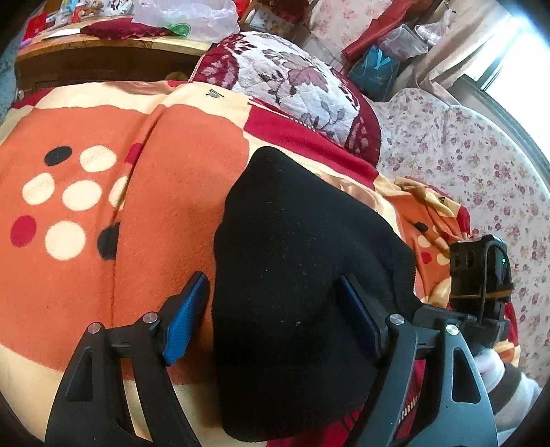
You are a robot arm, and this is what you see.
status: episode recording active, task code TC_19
Query: I wonder if pixel [96, 248] is further away from the camera than the floral quilted pillow @ [292, 79]. (Y/N)
Result: N
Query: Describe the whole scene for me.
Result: A wrist or hand-held camera looks over a bed or couch spread with an orange, cream and red dotted cover, with a black item between the gripper fingers. A white and dark red floral pillow sits further back, near a floral-patterned surface on the right. Plastic bags and other clutter are along the far edge, and bright light comes in at the upper right.
Query: Do you think pixel [404, 364] or pixel [148, 291] is closer to the camera?
Result: pixel [404, 364]
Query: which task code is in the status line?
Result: The task code is TC_19.
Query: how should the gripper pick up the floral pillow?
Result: Pinch a good fold of the fabric near an edge or corner and lift slowly, since it's soft and will sag.
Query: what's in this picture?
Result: A gripper is at a dark, soft-looking item on a bed or couch with an orange dotted cover, with a floral pillow behind it.
